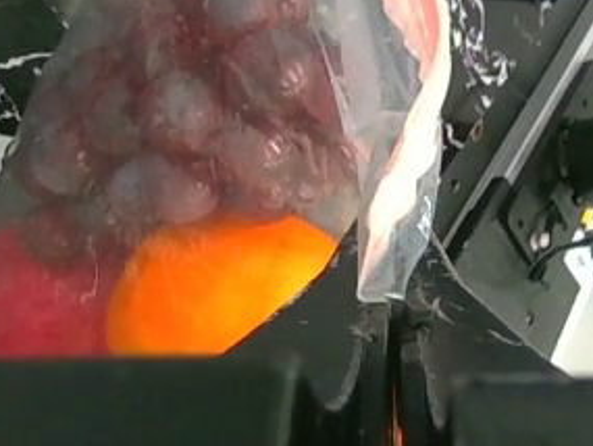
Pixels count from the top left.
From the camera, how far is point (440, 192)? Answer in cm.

Around 51.8 centimeters.

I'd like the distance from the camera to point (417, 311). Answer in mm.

Around 97 millimeters.

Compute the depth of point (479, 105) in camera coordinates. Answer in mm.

Around 548 millimeters.

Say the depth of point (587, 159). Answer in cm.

Around 56.8 centimeters.

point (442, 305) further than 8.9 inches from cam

No.

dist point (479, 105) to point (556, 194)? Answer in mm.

Around 95 millimeters.

